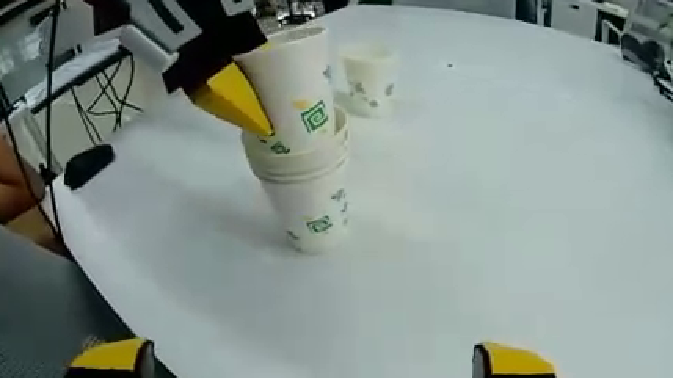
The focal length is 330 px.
What's the distance from my viewpoint to the white paper cup at (369, 66), in centimeters?
=> It's about 37.1cm away.
In the real world, how wide is the white paper cup at (369, 66), in centimeters?
=> Around 6.1cm, I'd say.
